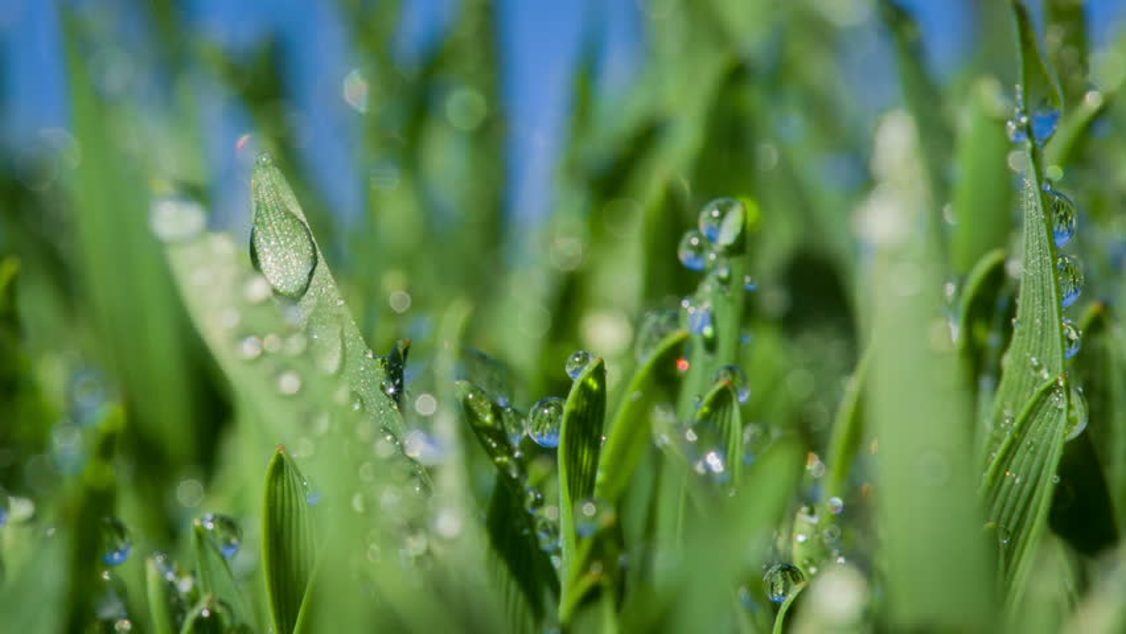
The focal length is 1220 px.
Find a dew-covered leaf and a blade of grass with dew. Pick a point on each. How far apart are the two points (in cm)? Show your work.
Dew-covered leaf: pixel (635, 419), depth ≈ 7.1 cm
Blade of grass with dew: pixel (579, 464), depth ≈ 6.6 cm
Difference across the image ≈ 0.4 cm
Depth difference = 7.1 − 6.6 = 0.5 cm
Straight-line distance = √(difference across the image² + depth difference²) = √(0.4² + 0.5²) = 0.6 cm
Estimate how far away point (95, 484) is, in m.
0.067
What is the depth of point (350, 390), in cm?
6.5
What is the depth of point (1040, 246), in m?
0.063
